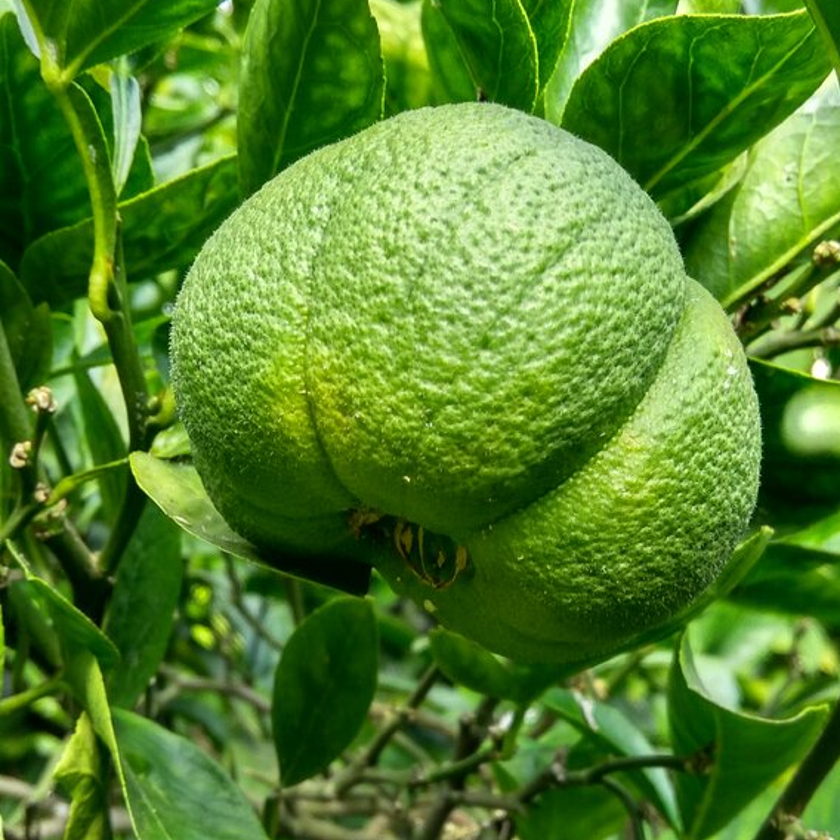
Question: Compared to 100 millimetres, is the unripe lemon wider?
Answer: No

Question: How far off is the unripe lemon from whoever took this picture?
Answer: 252 millimetres

